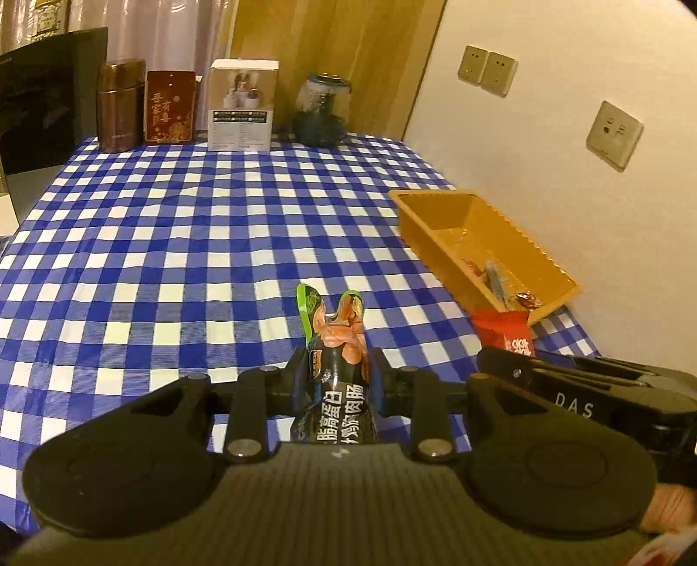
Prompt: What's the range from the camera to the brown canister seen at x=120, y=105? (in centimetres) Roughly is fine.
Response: 47

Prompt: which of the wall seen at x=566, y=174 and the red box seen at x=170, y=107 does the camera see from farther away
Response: red box

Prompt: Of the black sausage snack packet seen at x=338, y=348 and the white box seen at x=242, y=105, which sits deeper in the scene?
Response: white box

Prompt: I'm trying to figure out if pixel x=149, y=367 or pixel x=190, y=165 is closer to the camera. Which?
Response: pixel x=149, y=367

